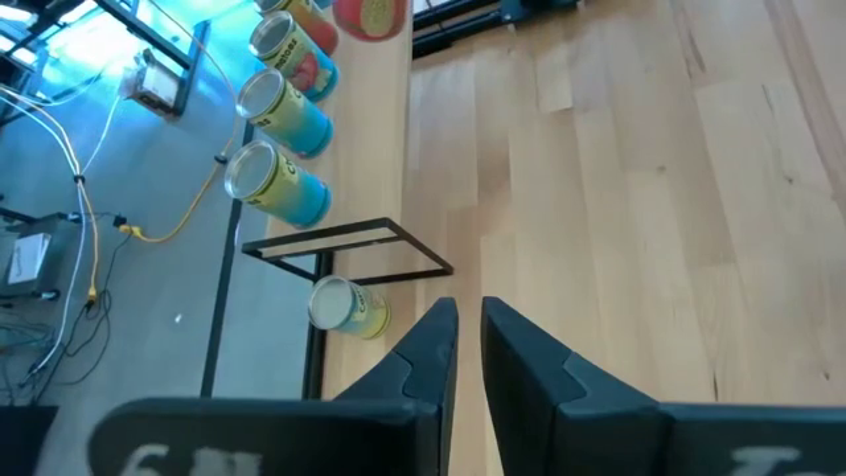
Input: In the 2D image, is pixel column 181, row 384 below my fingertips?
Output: yes
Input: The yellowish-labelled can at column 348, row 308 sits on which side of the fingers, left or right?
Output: left
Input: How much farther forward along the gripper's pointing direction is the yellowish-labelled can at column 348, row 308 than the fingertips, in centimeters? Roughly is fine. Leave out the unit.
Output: 36
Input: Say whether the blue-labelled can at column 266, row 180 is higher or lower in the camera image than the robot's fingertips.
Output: higher
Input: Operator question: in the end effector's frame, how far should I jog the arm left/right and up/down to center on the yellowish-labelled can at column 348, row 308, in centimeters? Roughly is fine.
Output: 11 left and 20 down
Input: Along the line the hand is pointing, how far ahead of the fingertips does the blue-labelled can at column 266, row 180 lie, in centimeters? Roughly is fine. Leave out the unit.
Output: 34
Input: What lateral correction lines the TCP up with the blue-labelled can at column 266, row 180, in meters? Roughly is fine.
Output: 0.18 left
